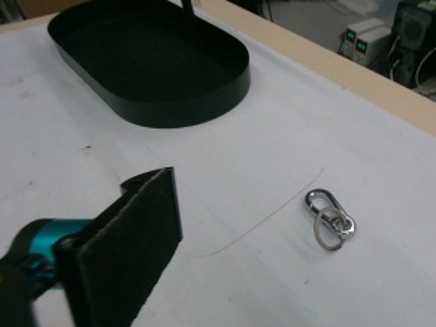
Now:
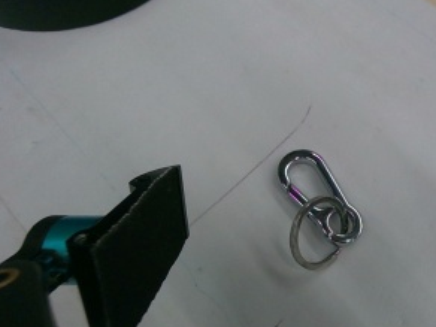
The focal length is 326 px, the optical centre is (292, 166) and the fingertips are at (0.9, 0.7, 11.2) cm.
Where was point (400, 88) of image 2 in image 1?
[377, 159]
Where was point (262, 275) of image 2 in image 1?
[296, 255]
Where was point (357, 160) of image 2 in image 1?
[352, 194]
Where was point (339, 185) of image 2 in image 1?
[342, 207]
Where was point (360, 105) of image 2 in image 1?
[353, 167]
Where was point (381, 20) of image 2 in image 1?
[364, 123]
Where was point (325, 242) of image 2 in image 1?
[334, 237]
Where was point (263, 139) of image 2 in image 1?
[295, 184]
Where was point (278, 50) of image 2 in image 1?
[302, 138]
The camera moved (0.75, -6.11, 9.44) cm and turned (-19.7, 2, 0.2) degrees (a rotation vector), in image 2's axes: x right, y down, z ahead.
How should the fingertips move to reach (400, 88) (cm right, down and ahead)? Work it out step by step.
Match in image 1: (377, 159)
Lens distortion: small
Without the rotation = (377, 159) rotated by (19.7, -2, -0.2) degrees = (370, 42)
Shift in y = 42 − 88 = -46 px
Pixels from centre = 42 − 166 = -124 px
Depth = (focal length × move down − pixels from centre × move ahead) / shift = (326 × (-6.11) − (-124) × 9.44) / (-46) = (-1991.86 − (-1170.56)) / (-46) = -821.3 / (-46) = 17.9 cm
Right of the camera = (x − centre x) × depth / focal length = (400 − 292) × 17.9 / 326 = 5.9 cm
Down from the camera = (y − centre y) × depth / focal length = (88 − 166) × 17.9 / 326 = -4.3 cm
From the fingertips = (right, down, depth) − fingertips = (5.9, -4.3, 17.9) − (0.9, 0.7, 11.2) = (5.0, -5.0, 6.7) cm
If I closed now, would that point be between the fingertips? no
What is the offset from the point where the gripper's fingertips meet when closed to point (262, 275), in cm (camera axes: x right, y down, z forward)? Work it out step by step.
Match in image 1: (296, 255)
Lens distortion: small
Without the rotation = (296, 255) rotated by (19.7, -2, -0.2) degrees = (285, 141)
Shift in y = 141 − 275 = -134 px
Pixels from centre = 141 − 166 = -25 px
Depth = (focal length × move down − pixels from centre × move ahead) / shift = (326 × (-6.11) − (-25) × 9.44) / (-134) = (-1991.86 − (-236)) / (-134) = -1755.86 / (-134) = 13.1 cm
Right of the camera = (x − centre x) × depth / focal length = (262 − 292) × 13.1 / 326 = -1.2 cm
Down from the camera = (y − centre y) × depth / focal length = (275 − 166) × 13.1 / 326 = 4.4 cm
From the fingertips = (right, down, depth) − fingertips = (-1.2, 4.4, 13.1) − (0.9, 0.7, 11.2) = (-2.1, 3.7, 1.9) cm
If I closed now, would that point be between the fingertips? no
